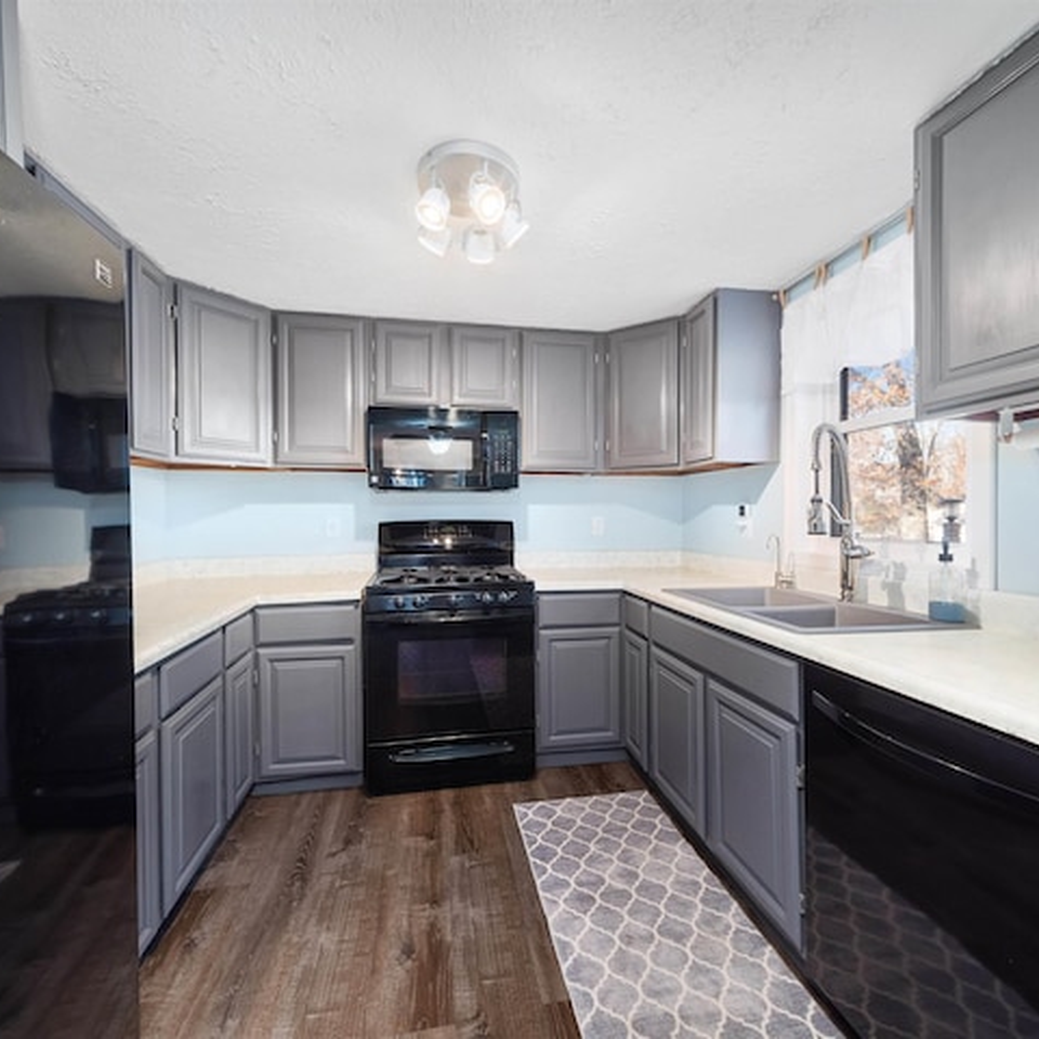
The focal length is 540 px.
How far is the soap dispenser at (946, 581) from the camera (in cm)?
161.8
